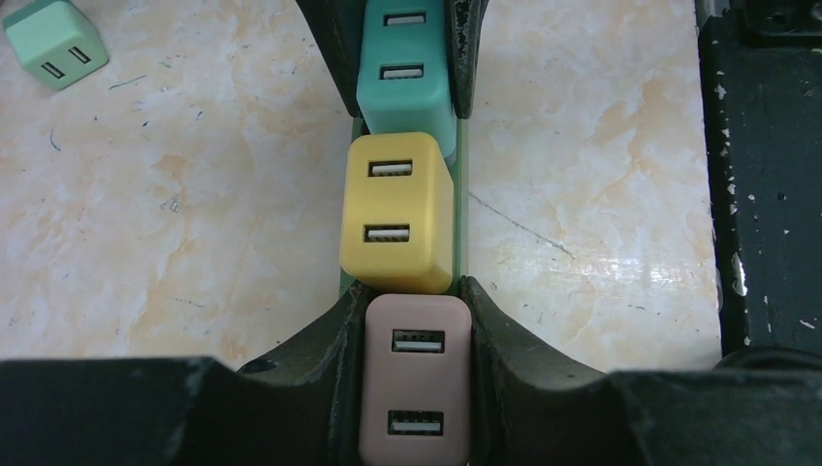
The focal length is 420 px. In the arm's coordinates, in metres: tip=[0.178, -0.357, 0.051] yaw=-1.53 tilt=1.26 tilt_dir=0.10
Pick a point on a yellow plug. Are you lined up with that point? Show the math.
Yellow plug: at (397, 203)
Going straight down, the gripper lands at: (417, 287)
Error right in the image ≈ 0.002 m
Error up in the image ≈ 0.010 m
Image right, in the arm's axes = (cos(yaw), sin(yaw)) = (cos(-1.53), sin(-1.53)) = (0.041, -0.999)
Image up, in the arm's axes = (-sin(yaw), cos(yaw)) = (0.999, 0.041)
Move = error right · image right + error up · image up = 0.002 · (0.041, -0.999) + 0.010 · (0.999, 0.041) = (0.010, -0.002) m
New position = tip + move = (0.178, -0.357) + (0.010, -0.002) = (0.188, -0.359) m
Distance to move = √(0.010² + (-0.002)²) = 0.010 m
Lined up (within 0.02 m)? 0.010 < 0.02, so yes
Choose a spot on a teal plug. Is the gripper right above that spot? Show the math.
Teal plug: at (403, 89)
Going straight down, the gripper lands at: (417, 287)
Error right in the image ≈ 0.005 m (measured in the arm's xy plane; from this camera angle, the point appears left of the landing spot)
Error up in the image ≈ 0.040 m
Image right, in the arm's axes = (cos(yaw), sin(yaw)) = (cos(-1.53), sin(-1.53)) = (0.041, -0.999)
Image up, in the arm's axes = (-sin(yaw), cos(yaw)) = (0.999, 0.041)
Move = error right · image right + error up · image up = 0.005 · (0.041, -0.999) + 0.040 · (0.999, 0.041) = (0.040, -0.003) m
New position = tip + move = (0.178, -0.357) + (0.040, -0.003) = (0.218, -0.360) m
Distance to move = √(0.040² + (-0.003)²) = 0.040 m
Lined up (within 0.02 m)? 0.040 ≥ 0.02, so no
